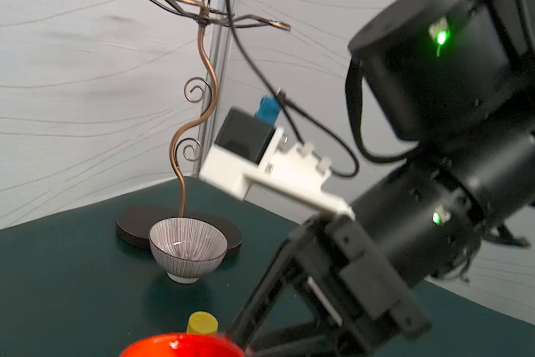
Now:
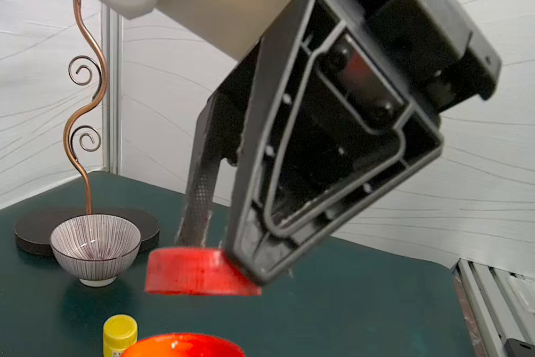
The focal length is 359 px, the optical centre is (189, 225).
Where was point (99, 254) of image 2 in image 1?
[187, 254]
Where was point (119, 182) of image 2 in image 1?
[211, 192]
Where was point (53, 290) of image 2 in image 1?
[143, 280]
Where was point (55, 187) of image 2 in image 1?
[153, 186]
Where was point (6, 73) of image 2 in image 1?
[127, 83]
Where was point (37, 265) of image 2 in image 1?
[132, 255]
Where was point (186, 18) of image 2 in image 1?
moved
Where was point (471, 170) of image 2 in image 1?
out of view
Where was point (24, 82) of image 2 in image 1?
[139, 92]
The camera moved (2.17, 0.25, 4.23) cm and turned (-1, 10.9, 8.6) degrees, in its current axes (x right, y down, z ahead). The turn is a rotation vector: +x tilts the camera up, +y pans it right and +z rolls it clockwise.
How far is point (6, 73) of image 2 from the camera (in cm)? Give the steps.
Match in image 1: (127, 83)
Lens distortion: small, but non-square pixels can throw off triangulation
Depth by eye ≈ 57.6 cm
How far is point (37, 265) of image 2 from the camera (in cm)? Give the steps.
Match in image 1: (132, 255)
Lens distortion: small
With the camera's turn undone = (132, 255) rotated by (1, -10.9, -8.6) degrees = (64, 264)
Shift in x = 64 − 37 = 27 px
Pixels from centre = 64 − 189 = -125 px
Depth = (focal length × move right − pixels from centre × move ahead) / shift = (359 × 2.17 − (-125) × 4.23) / 27 = (779.03 − (-528.75)) / 27 = 1307.78 / 27 = 48.4 cm
